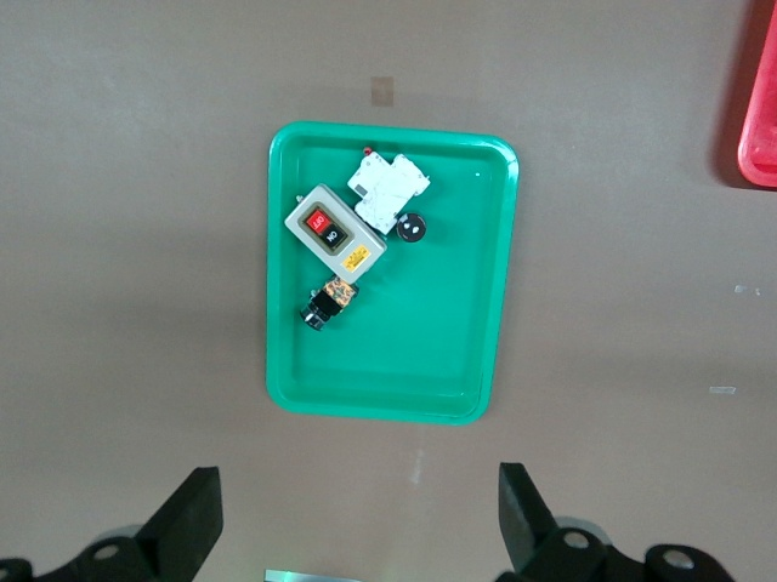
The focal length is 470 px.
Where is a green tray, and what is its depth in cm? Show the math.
Pixel: (408, 354)
Edge pixels: (375, 417), (396, 129)
Apparent span = √((396 − 375)² + (417 − 129)²) = 289 px
Real span ≈ 33.1 cm
Distance from the camera = focal length × real span / apparent span = 470 × 33.1 / 289 = 53.8 cm
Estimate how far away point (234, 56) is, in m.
0.496
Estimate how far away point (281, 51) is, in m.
0.493
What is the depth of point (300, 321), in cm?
56.4
